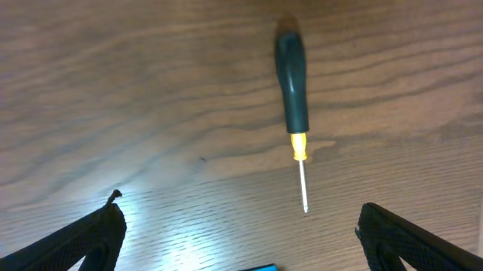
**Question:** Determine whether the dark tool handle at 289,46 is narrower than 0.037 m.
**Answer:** Yes.

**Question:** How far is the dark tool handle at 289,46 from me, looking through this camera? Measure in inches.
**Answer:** Roughly 6.9 in.

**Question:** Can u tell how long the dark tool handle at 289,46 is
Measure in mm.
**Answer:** Roughly 75 mm.

